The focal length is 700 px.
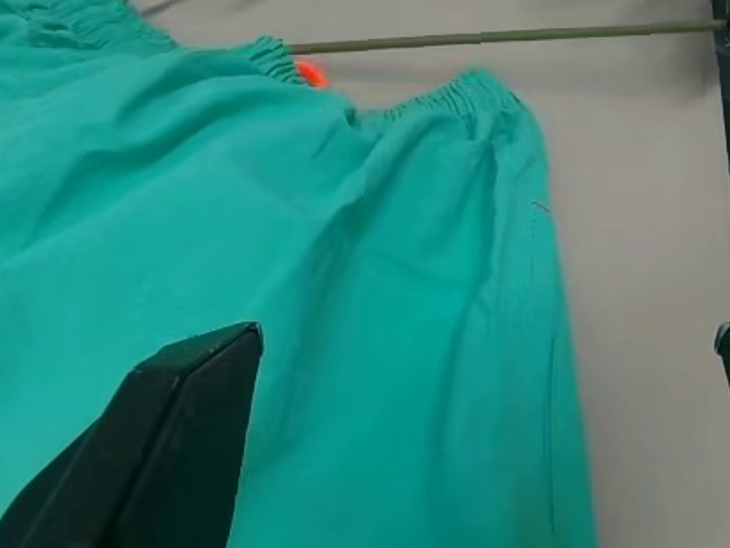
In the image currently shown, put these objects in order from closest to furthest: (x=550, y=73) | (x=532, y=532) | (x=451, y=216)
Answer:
(x=532, y=532)
(x=451, y=216)
(x=550, y=73)

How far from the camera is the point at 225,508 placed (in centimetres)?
8.7

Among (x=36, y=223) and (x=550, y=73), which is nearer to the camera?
(x=36, y=223)

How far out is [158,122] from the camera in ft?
0.71

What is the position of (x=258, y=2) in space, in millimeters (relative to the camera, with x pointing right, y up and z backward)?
(-44, 115, -307)

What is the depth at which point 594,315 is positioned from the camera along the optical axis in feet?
0.71

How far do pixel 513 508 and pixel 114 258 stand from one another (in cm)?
12.2

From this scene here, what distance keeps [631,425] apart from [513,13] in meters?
0.20

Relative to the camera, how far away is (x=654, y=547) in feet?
0.56

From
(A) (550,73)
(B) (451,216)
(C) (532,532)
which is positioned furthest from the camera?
(A) (550,73)

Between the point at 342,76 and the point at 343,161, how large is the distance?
0.241 feet

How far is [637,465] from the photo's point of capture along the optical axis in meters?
0.18

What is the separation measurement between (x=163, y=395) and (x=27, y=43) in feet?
0.73

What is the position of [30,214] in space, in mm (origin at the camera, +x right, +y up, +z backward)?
(-91, 16, -200)

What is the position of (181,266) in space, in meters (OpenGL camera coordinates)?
(-0.049, 0.002, -0.192)

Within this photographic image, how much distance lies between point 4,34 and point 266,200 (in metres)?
0.13

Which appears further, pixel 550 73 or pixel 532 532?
pixel 550 73

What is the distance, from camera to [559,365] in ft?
0.62

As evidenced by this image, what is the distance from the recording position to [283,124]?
0.22m

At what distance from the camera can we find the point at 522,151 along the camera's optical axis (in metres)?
0.23

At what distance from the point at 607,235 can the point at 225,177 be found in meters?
0.13

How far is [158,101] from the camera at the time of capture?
0.736 ft
